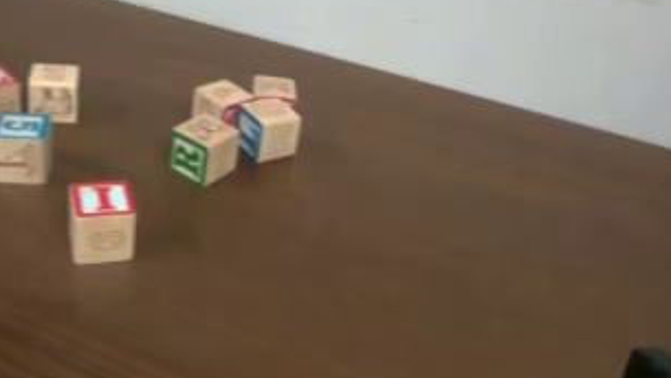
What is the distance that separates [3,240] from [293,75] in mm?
290

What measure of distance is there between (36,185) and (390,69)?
1.101 feet

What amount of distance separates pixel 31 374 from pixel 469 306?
219mm

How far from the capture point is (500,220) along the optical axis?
1.529 feet

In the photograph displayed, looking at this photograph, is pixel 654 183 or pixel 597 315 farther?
pixel 654 183

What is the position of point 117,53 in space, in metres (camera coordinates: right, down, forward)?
(-0.176, -0.109, 0.557)

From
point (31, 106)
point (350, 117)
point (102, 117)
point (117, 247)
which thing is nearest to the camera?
point (117, 247)

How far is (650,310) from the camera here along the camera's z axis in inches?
16.52

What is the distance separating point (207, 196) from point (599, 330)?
8.89 inches

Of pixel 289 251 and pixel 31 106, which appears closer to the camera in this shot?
pixel 289 251

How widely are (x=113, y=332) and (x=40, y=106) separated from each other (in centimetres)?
19.1

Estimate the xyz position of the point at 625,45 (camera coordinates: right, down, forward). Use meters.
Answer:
(0.227, -0.115, 0.574)

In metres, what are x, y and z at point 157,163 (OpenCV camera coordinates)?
(-0.112, -0.016, 0.440)

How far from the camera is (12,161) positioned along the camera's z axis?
1.268 feet

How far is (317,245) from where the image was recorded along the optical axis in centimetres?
40.6

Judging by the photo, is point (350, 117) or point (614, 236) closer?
point (614, 236)

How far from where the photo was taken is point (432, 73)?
2.041ft

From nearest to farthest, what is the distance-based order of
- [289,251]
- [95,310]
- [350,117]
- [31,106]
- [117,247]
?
[95,310]
[117,247]
[289,251]
[31,106]
[350,117]

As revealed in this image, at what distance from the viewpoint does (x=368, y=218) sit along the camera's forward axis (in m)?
0.439

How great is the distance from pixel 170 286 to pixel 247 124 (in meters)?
0.139

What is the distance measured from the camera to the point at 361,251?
1.347 feet

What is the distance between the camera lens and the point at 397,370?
1.124 feet

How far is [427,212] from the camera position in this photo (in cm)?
45.6
